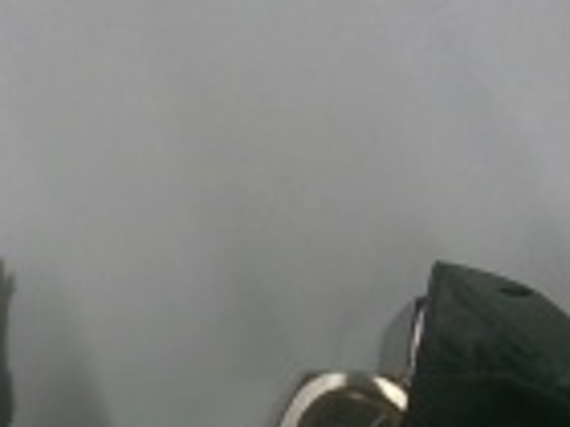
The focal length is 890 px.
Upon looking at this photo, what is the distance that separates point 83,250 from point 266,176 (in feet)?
0.102

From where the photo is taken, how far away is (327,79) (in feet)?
0.499

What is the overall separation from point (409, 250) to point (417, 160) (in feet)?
0.053

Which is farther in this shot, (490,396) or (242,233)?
(242,233)

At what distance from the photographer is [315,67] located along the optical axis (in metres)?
0.153

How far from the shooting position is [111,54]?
146 millimetres

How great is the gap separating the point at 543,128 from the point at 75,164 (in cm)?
7.7

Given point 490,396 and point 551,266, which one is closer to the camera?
point 490,396

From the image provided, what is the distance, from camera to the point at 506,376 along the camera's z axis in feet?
0.273

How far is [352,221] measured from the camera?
14.0 cm

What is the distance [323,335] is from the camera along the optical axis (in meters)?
0.130

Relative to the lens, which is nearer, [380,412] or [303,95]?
[380,412]

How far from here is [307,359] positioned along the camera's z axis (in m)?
0.128

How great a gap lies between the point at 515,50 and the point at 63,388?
0.097 m

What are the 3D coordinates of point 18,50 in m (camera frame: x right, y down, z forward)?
(-0.044, -0.027, 0.142)

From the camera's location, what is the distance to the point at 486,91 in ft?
0.517

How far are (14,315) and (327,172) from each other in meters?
0.054

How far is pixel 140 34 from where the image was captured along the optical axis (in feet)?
0.488

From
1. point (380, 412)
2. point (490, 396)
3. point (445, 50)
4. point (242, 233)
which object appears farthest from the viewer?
point (445, 50)

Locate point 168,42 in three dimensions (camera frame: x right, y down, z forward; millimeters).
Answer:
(-20, -28, 149)

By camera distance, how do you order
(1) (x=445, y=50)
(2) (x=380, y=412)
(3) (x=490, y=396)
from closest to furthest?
(3) (x=490, y=396), (2) (x=380, y=412), (1) (x=445, y=50)

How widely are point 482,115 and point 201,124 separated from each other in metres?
0.047

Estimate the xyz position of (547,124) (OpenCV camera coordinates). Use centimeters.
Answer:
(4.2, -1.4, 15.7)
